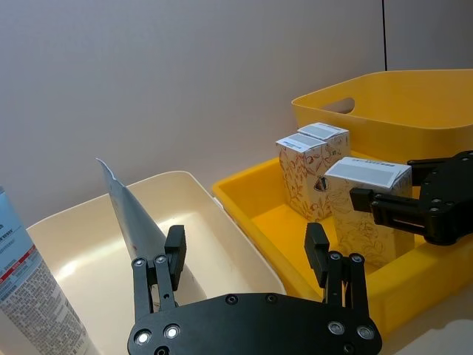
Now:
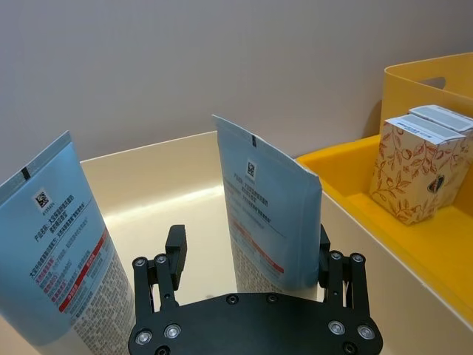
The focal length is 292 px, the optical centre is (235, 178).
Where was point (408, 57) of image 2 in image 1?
[315, 87]
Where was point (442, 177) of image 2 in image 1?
[324, 177]
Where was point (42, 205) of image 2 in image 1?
out of view
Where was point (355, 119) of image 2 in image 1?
hidden
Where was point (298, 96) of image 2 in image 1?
[225, 135]
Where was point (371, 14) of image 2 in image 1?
[268, 63]
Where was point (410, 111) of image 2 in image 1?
[298, 131]
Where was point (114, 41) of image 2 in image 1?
[65, 122]
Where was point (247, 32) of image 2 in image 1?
[167, 96]
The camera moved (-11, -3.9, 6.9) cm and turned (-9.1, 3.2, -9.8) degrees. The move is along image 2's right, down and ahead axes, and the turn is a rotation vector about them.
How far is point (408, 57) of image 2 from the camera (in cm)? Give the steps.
Same point in image 1: (315, 87)
Lens distortion: small
With the camera's turn undone = (315, 87) rotated by (9.1, -3.2, 9.8) degrees = (321, 50)
Disparity in x = 321 - 408 = -87 px
Pixels from centre = 321 - 235 = 86 px
Depth = (focal length · move right - pixels from centre · move ahead) / disparity = (292 · (-11) - 86 · 6.9) / (-87) = (-3212 - 593.4) / (-87) = -3805.4 / (-87) = 43.7 cm
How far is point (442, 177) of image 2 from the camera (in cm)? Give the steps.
Same point in image 1: (324, 177)
Lens distortion: small
With the camera's turn undone = (324, 177) rotated by (9.1, -3.2, 9.8) degrees = (310, 145)
Disparity in x = 310 - 442 = -132 px
Pixels from centre = 310 - 235 = 75 px
Depth = (focal length · move right - pixels from centre · move ahead) / disparity = (292 · (-11) - 75 · 6.9) / (-132) = (-3212 - 517.5) / (-132) = -3729.5 / (-132) = 28.3 cm
